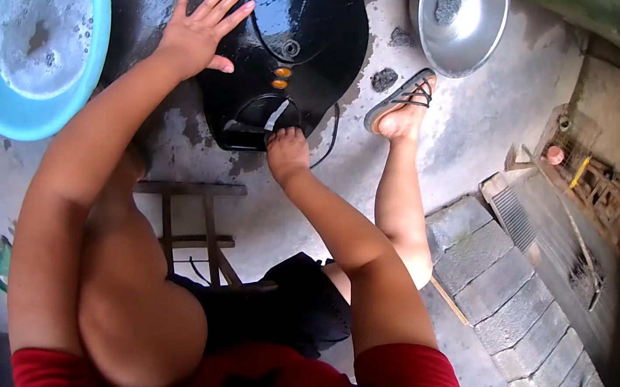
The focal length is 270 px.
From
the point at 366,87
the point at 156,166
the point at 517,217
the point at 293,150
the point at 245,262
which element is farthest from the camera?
the point at 517,217

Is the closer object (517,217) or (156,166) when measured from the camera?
(156,166)

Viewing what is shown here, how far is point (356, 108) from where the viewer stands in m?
0.658

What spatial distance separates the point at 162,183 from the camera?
587 mm

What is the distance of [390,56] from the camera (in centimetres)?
58.7

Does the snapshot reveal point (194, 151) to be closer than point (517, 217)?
Yes

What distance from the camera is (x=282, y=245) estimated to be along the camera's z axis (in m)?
0.957

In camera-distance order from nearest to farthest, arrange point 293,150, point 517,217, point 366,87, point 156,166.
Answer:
point 293,150
point 156,166
point 366,87
point 517,217

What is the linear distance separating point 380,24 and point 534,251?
1528mm

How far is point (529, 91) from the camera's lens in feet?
3.124

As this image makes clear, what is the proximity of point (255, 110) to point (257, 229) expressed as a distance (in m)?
0.490

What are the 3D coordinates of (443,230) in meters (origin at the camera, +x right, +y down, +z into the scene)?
(0.627, 0.187, 1.159)

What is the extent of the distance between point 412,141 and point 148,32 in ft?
2.064

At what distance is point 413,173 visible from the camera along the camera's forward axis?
59.5cm

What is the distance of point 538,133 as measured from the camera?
1308 millimetres

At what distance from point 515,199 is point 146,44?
180.0 centimetres

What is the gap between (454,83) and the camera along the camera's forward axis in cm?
72.9

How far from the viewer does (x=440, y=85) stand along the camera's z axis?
27.95 inches

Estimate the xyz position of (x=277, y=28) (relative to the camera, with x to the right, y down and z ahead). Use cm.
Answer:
(-5.0, -24.1, 34.1)

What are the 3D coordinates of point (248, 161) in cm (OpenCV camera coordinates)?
(-15.2, -7.7, 64.8)

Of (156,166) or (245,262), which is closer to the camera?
(156,166)

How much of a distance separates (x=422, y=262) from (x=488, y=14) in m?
0.692

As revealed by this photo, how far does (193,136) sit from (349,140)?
1.337 ft
